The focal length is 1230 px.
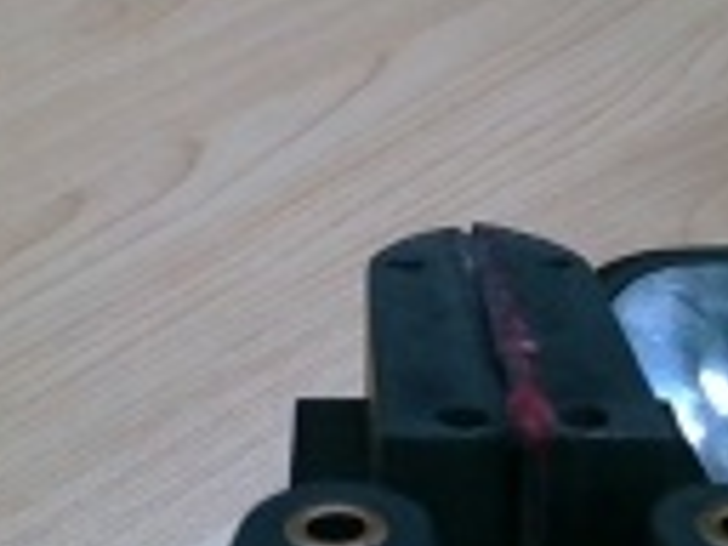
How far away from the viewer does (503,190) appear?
0.292 meters

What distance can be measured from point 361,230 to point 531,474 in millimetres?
199

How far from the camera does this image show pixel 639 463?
79 millimetres

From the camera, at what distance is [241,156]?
296mm

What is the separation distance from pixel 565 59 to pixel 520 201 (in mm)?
67

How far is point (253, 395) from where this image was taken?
0.238 m

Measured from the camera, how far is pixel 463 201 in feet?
0.942

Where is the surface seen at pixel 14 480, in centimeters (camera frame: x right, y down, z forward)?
(-6.3, 3.7, 21.8)

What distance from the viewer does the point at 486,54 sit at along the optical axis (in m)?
0.337

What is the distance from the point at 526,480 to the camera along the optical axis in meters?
0.081

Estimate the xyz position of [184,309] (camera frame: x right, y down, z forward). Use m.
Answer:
(-0.037, 0.008, 0.254)

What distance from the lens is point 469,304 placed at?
0.101 meters

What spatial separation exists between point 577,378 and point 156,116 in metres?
0.233

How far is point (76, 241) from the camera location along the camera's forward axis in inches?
10.55

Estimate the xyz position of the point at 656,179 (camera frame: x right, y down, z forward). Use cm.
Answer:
(7.1, -2.3, 29.9)

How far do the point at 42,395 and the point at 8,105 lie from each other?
0.330 feet
